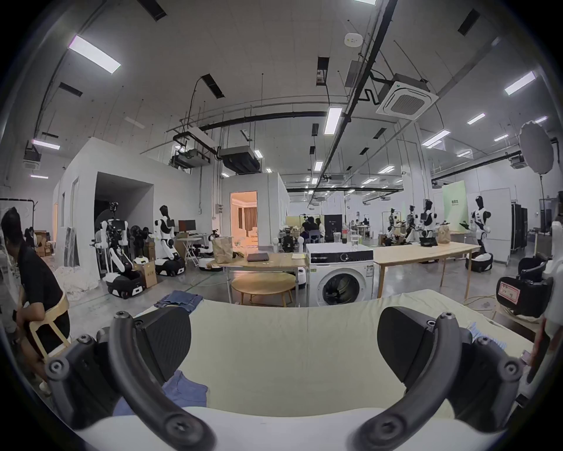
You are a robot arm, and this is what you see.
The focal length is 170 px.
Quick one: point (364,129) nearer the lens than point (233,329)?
No.
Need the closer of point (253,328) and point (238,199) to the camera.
Point (253,328).
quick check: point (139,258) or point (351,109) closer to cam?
Point (139,258).
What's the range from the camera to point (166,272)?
2.93 meters.
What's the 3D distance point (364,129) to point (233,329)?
8.30 meters.
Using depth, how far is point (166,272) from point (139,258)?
0.76 meters.
